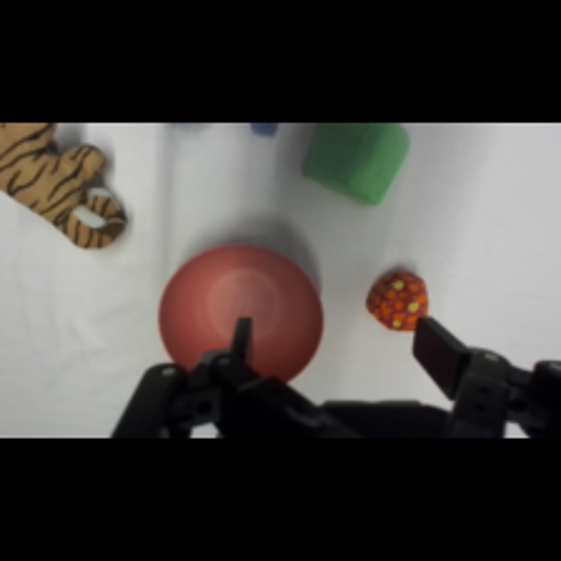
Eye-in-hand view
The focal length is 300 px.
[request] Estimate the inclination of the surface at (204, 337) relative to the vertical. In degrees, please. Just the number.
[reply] 35
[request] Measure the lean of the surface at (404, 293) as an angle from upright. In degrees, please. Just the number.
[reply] 55
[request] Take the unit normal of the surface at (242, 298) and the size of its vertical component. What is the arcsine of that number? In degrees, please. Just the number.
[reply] 88
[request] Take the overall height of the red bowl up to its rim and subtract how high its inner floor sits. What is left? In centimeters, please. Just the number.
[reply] 5.4
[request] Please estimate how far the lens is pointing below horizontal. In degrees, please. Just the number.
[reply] 75
